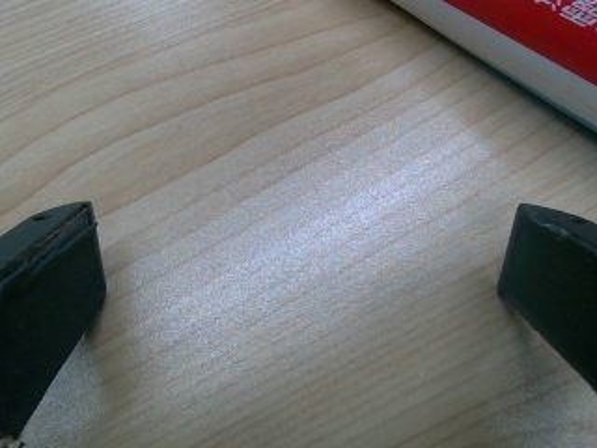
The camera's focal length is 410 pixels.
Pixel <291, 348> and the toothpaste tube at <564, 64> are 10.0 cm apart.
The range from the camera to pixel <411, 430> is 8.9 cm.
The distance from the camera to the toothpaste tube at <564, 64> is 10.8 cm.
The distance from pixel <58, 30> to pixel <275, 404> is 12.8 cm.
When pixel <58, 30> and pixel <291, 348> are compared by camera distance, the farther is pixel <58, 30>.
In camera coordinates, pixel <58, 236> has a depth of 6.9 cm.
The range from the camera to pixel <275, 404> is 8.9 cm.
